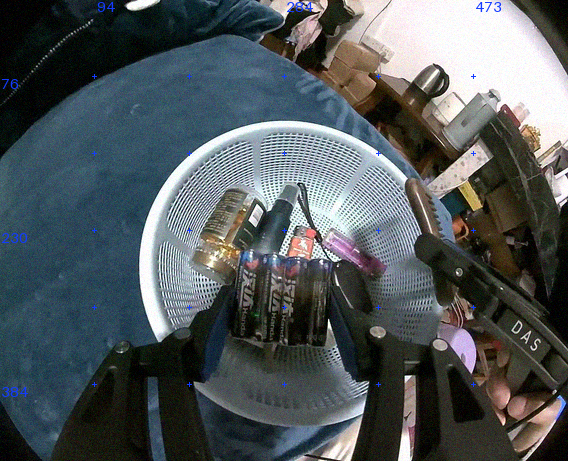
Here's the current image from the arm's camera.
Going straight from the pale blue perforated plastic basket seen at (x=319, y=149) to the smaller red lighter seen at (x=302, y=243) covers 10.2 centimetres.
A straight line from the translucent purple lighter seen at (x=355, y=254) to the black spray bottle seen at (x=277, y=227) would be 8.9 centimetres long.
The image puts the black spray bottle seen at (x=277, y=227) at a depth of 20.9 centimetres.
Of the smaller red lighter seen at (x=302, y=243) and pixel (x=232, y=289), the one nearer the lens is pixel (x=232, y=289).
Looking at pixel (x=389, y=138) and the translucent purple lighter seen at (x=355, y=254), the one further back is pixel (x=389, y=138).
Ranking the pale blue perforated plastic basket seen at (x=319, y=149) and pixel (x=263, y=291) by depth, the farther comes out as the pale blue perforated plastic basket seen at (x=319, y=149).
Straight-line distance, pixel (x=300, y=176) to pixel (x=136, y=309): 22.6 centimetres.
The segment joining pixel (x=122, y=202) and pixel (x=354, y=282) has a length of 27.8 centimetres.
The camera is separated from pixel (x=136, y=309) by 17.2 centimetres.
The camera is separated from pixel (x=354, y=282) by 21.0 centimetres.
